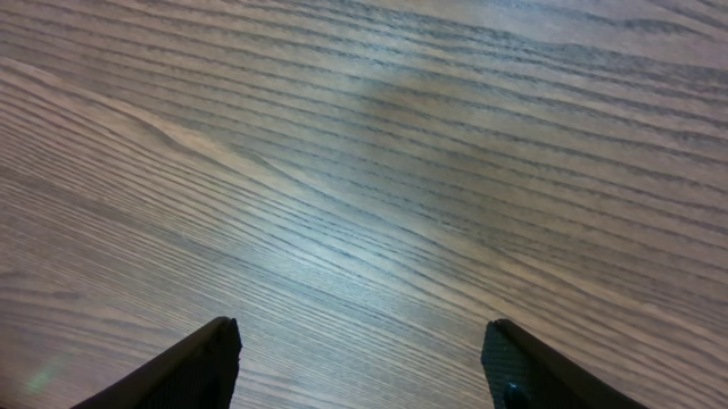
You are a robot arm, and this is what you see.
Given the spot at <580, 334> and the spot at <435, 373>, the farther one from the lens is the spot at <435, 373>.
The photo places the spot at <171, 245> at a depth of two hundred forty millimetres.
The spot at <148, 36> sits one hundred eighty-four millimetres from the camera.
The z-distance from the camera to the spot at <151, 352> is two hundred ninety-one millimetres.
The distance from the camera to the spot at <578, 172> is one hundred seventy-five millimetres.
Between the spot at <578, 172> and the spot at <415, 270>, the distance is ninety-eight millimetres.
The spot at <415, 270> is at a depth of two hundred fourteen millimetres.
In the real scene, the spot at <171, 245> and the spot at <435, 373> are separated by one hundred ninety-four millimetres, point to point.
